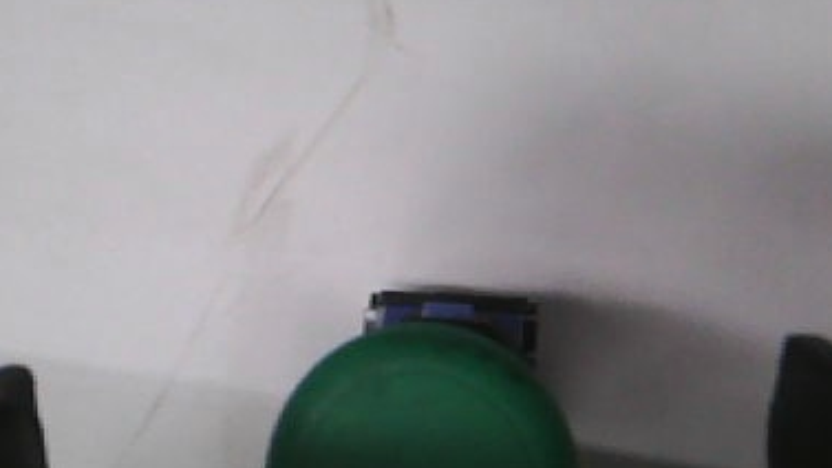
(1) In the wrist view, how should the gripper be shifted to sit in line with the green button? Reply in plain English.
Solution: For the TCP to aim directly at the green button, the required in-plane correction is 0 mm to the left and 13 mm down.
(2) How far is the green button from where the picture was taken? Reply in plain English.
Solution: The green button is at a depth of 133 mm.
